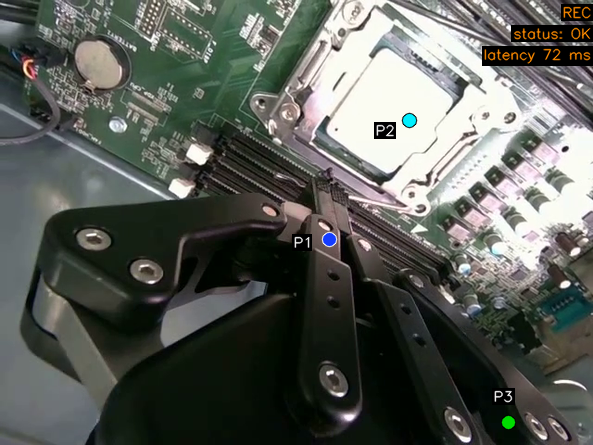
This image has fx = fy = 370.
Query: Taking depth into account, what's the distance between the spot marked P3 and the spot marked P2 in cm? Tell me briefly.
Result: Roughly 11.6 cm in a straight line.
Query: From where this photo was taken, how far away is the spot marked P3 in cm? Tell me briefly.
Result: The spot marked P3 sits about 7.7 cm away.
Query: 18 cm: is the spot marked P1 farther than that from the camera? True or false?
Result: False.
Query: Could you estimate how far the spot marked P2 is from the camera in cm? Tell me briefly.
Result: That's 15.5 cm.
